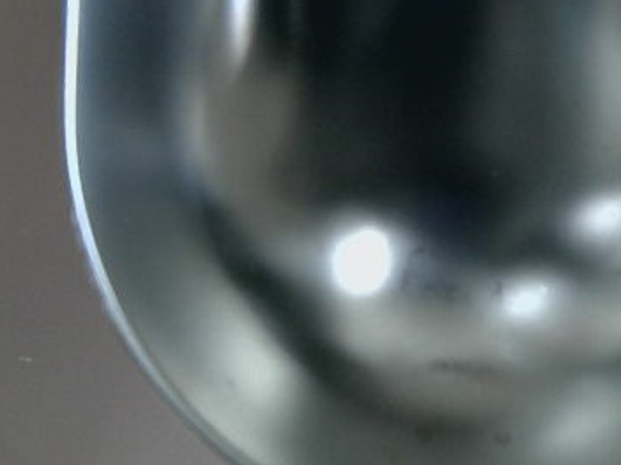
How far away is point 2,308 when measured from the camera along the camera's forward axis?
447mm

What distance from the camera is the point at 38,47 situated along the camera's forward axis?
0.39 metres

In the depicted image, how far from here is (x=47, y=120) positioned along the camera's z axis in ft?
1.32

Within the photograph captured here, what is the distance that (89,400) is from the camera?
472 millimetres

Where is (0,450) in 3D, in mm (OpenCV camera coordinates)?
(-181, 128, 486)

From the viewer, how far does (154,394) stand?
470mm

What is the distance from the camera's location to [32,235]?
429mm

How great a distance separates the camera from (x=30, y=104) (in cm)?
39.9

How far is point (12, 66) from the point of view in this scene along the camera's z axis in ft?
1.28

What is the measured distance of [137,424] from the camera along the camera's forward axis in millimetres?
478

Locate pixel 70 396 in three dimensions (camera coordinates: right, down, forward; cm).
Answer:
(-13.7, 9.4, 47.1)
